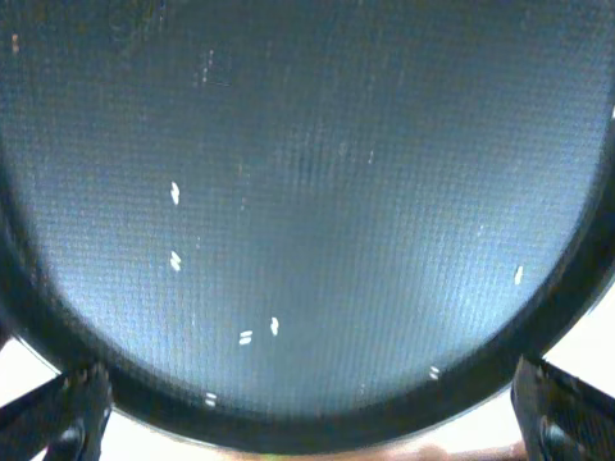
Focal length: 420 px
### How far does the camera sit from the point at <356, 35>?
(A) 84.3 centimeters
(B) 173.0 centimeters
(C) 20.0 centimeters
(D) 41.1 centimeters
C

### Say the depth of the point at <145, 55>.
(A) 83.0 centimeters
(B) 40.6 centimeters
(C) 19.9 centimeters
C

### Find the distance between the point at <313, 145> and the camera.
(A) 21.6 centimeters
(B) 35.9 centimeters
A

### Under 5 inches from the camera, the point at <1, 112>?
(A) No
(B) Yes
A

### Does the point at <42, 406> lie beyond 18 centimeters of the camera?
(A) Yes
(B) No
B

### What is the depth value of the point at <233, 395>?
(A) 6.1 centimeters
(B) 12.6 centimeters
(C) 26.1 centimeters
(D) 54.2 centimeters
C

